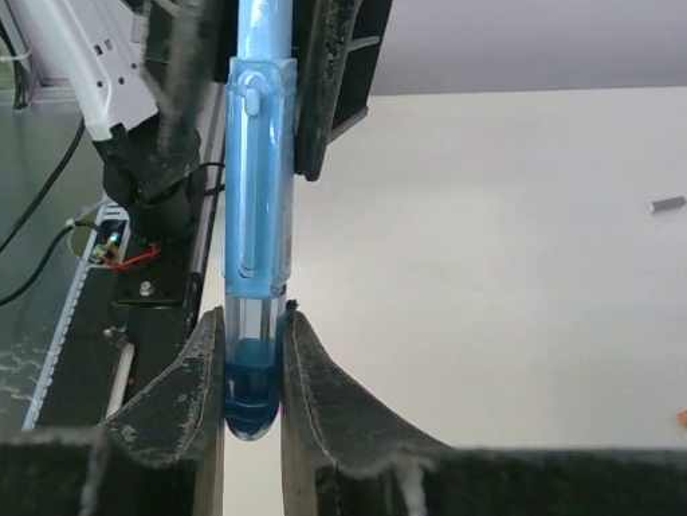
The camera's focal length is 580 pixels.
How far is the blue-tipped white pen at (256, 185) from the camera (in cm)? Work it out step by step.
Physical size ≈ 1.3 cm
Edge pixels: (225, 185), (291, 187)
Size in the image = sqrt((291 - 225)^2 + (187 - 185)^2) = 66 px
Distance = focal length * physical size / size in the image = 580 * 1.3 / 66 = 11.4 cm
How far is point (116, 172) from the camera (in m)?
0.524
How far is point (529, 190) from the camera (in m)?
0.618
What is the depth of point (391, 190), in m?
0.638
